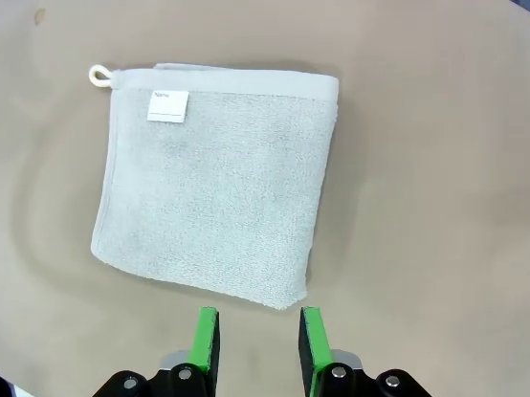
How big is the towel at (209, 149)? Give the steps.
Physical size ≈ 17.6 cm
Endpoints: (201, 287), (215, 68)
Size in pixels = √((215 - 201)² + (287 - 68)²) = 219 px
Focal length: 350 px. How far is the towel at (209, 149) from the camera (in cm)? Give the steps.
Distance = focal length · physical size / size in pixels = 350 · 17.6 / 219 = 28.1 cm
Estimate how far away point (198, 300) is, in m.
0.315
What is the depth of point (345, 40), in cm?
23.9
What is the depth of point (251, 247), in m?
0.271
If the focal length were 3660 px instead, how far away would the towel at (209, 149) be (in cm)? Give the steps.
Distance = focal length · physical size / size in pixels = 3660 · 17.6 / 219 = 294.1 cm
